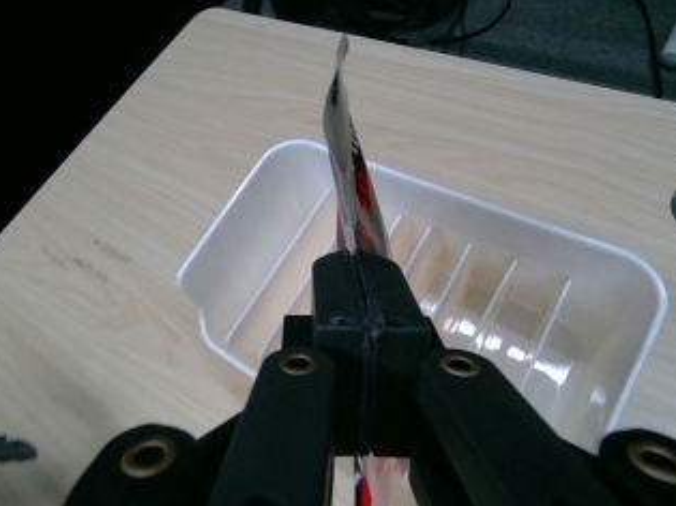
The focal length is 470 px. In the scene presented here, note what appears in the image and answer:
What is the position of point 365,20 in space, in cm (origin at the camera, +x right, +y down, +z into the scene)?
(8.7, -74.7, 150.1)

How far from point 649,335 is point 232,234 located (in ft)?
0.750

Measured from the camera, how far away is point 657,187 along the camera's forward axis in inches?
13.39

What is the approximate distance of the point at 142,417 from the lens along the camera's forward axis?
33.7 cm

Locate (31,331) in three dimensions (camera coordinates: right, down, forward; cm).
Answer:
(-27.4, 7.0, 39.4)

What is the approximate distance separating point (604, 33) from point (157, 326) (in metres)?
1.453

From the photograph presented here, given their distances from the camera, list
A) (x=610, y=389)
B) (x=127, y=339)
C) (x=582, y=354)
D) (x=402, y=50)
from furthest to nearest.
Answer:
(x=402, y=50) → (x=127, y=339) → (x=582, y=354) → (x=610, y=389)

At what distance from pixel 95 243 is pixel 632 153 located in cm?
45.4

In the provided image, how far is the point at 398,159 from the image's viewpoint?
39.6cm

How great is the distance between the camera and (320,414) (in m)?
0.060

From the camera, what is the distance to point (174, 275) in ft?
1.275

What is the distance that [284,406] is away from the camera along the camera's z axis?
6.2 cm

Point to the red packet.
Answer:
[355, 189]

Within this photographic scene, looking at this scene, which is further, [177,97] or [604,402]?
[177,97]

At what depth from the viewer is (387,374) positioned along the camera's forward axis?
7.9cm

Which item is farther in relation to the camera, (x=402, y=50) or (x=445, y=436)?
(x=402, y=50)

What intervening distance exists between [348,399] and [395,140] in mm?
351

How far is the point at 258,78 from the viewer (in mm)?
477
